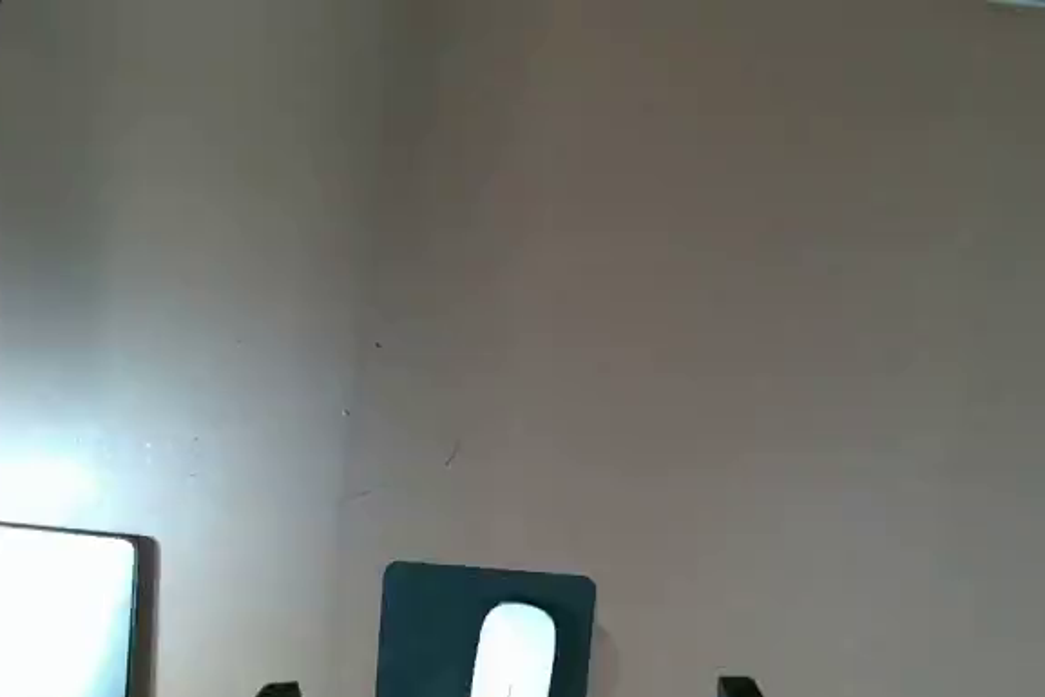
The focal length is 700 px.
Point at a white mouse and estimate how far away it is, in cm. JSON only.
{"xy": [518, 632], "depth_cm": 51.7}
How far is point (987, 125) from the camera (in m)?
0.523
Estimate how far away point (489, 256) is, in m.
0.524
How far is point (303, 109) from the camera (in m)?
0.513
